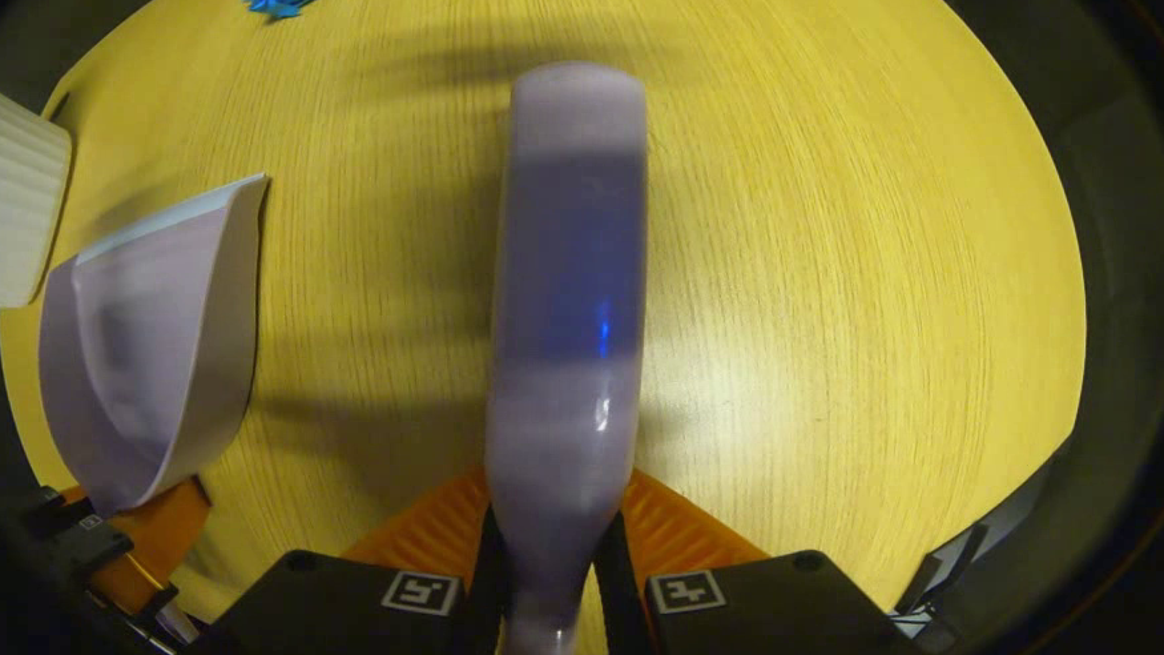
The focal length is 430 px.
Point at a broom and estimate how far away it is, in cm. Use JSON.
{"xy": [566, 309], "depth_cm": 9.7}
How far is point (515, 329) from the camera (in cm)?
10.1
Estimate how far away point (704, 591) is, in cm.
5.8
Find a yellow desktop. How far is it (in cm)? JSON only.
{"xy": [885, 205], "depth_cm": 14.1}
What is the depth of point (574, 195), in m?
0.098
